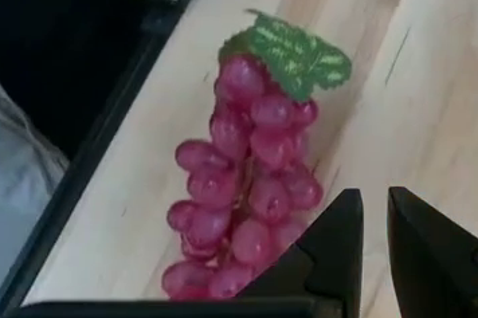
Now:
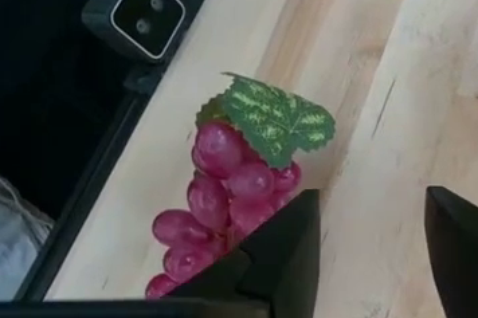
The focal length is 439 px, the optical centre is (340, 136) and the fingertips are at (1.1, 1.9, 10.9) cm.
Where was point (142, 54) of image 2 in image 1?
out of view
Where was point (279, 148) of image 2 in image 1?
[300, 83]
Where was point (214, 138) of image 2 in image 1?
[238, 70]
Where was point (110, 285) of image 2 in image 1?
[130, 212]
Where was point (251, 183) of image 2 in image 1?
[273, 113]
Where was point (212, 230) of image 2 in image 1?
[233, 159]
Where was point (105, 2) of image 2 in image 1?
out of view
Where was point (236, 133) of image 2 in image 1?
[260, 66]
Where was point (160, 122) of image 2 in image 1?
[178, 60]
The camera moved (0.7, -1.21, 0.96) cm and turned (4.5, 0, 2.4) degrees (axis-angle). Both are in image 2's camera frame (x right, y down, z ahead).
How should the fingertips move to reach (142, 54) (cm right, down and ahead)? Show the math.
Same point in image 1: out of view, so can't triangulate
Depth by eye ≈ 26.9 cm
Right of the camera = (x − centre x) × depth / focal length = (142 − 340) × 26.9 / 439 = -12.1 cm
Down from the camera = (y − centre y) × depth / focal length = (54 − 136) × 26.9 / 439 = -5.0 cm
Offset = (right, down, depth) − fingertips = (-12.1, -5.0, 26.9) − (1.1, 1.9, 10.9) = (-13.2, -6.9, 16.0) cm
Between the fingers? no
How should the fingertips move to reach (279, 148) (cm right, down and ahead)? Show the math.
Same point in image 1: (300, 83)
Lens distortion: small
With the camera's turn undone = (300, 83) rotated by (-4.5, 0, -2.4) degrees = (299, 119)
Disparity in y = 119 − 148 = -29 px
Pixels from centre = 119 − 136 = -17 px
Depth = (focal length × move down − pixels from centre × move ahead) / disparity = (439 × (-1.21) − (-17) × 0.96) / (-29) = (-531.19 − (-16.32)) / (-29) = -514.87 / (-29) = 17.8 cm
Right of the camera = (x − centre x) × depth / focal length = (279 − 340) × 17.8 / 439 = -2.5 cm
Down from the camera = (y − centre y) × depth / focal length = (148 − 136) × 17.8 / 439 = 0.5 cm
Offset = (right, down, depth) − fingertips = (-2.5, 0.5, 17.8) − (1.1, 1.9, 10.9) = (-3.6, -1.4, 6.9) cm
Between the fingers? no
